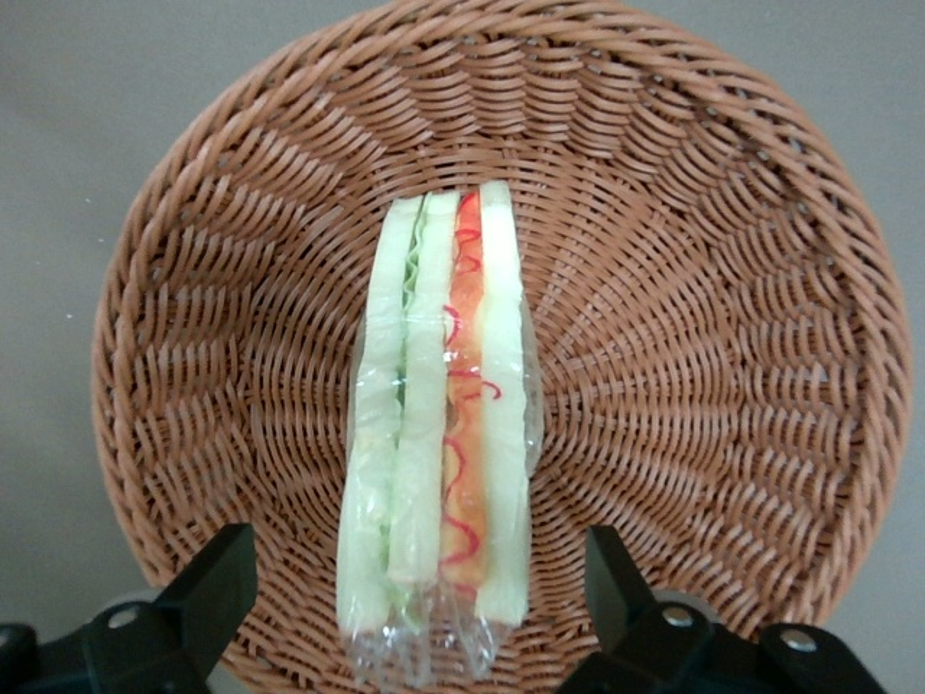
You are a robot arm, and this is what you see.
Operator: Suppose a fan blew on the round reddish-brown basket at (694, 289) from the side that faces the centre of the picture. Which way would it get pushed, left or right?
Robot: right
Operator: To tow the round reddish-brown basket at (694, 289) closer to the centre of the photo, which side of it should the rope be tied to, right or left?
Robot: left
